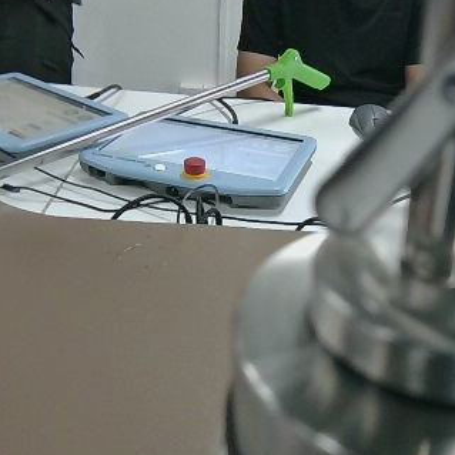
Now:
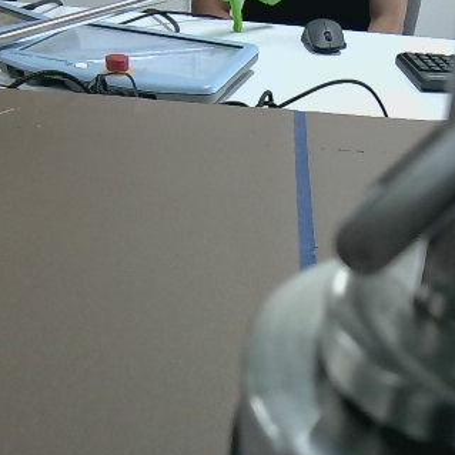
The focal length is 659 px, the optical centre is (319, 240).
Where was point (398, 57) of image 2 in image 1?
hidden
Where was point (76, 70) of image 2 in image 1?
[156, 173]
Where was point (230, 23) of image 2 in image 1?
[280, 106]
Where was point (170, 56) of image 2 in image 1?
[237, 153]
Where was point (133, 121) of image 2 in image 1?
[241, 255]
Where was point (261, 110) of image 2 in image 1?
hidden
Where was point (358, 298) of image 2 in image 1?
moved
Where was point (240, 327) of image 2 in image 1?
out of view
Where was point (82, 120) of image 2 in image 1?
[196, 255]
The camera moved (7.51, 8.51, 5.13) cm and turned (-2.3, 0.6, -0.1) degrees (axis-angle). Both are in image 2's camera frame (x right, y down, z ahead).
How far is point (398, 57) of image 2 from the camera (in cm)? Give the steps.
Same point in image 1: hidden, so can't triangulate
Estimated depth ~ 107.2 cm
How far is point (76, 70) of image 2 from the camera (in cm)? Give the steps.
Same point in image 1: (156, 173)
Lens distortion: small
With the camera's turn undone = (156, 173) rotated by (2.3, -0.6, 0.1) degrees = (148, 146)
Parallax in y = 146 - 70 = 76 px
Pixels from centre = 146 - 240 = -94 px
Depth = (focal length * move down - pixels from centre * move ahead) / parallax = (659 * 8.51 - (-94) * 5.13) / 76 = (5608.09 - (-482.22)) / 76 = 6090.31 / 76 = 80.1 cm
